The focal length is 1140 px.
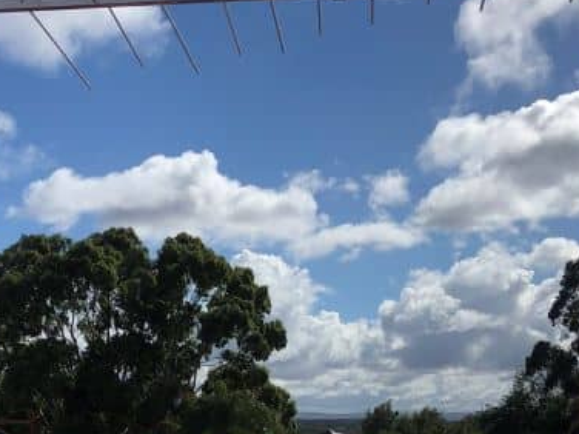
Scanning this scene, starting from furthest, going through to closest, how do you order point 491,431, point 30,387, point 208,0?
point 491,431
point 30,387
point 208,0

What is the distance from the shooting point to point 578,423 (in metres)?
50.9

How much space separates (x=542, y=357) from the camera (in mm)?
60126

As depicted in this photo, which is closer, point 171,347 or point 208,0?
point 208,0

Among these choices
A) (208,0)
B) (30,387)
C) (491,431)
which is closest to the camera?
(208,0)

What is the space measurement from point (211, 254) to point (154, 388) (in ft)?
15.8

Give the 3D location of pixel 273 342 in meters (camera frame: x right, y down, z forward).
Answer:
(-0.54, 4.11, 37.40)

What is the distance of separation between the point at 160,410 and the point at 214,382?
196cm

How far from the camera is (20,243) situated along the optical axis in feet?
125

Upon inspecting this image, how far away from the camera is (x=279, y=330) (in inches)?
1480

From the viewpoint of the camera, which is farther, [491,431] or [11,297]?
[491,431]

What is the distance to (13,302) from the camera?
1421 inches

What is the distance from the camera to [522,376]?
198ft

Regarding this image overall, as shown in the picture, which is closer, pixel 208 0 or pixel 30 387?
pixel 208 0

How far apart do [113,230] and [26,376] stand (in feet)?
21.1

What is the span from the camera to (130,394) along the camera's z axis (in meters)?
35.7

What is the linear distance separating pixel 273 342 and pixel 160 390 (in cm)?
406

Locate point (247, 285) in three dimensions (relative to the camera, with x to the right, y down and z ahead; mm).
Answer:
(-1423, 2288, 38077)

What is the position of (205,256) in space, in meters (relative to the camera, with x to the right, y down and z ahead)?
(-2.76, 1.29, 37.38)

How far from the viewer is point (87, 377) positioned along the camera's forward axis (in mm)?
35916

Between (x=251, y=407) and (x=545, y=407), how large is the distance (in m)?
27.6

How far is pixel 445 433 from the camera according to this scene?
62419 mm

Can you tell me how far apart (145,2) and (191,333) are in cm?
3329
